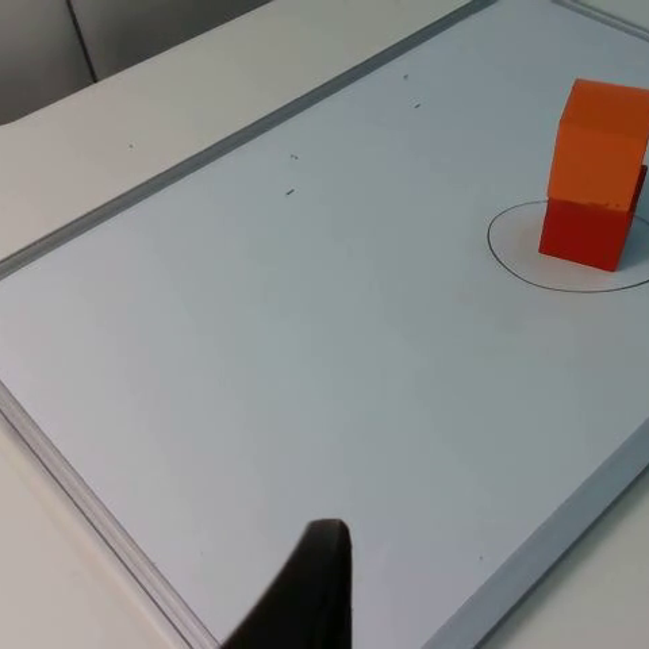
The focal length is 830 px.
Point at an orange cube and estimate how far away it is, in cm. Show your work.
Pixel: (603, 142)
Edges: (592, 205), (614, 85)
Span in pixels = sqrt((614 - 592)**2 + (205 - 85)**2) = 122 px
Real span ~ 6.8 cm
Distance = focal length * real span / span in pixels = 830 * 6.8 / 122 = 46.3 cm
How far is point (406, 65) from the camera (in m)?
0.700
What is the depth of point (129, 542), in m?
0.420
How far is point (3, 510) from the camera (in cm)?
43.8
